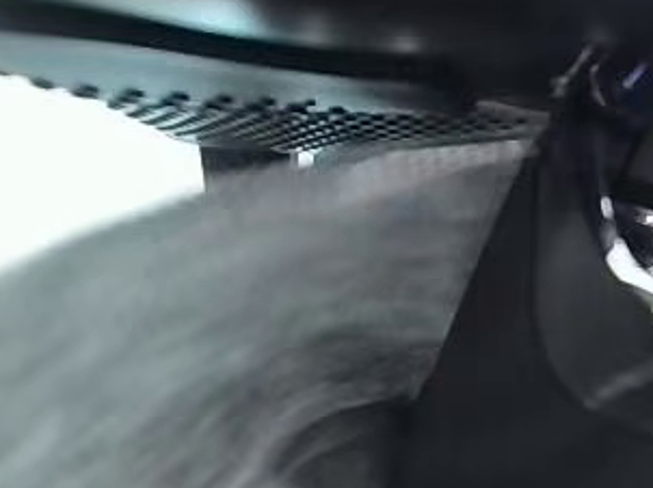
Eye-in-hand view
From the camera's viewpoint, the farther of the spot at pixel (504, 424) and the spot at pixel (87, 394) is the spot at pixel (87, 394).
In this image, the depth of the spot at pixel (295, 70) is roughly 2.5 inches.
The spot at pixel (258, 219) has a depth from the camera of 3.3 inches.
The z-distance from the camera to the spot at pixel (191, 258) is 3.3 inches.
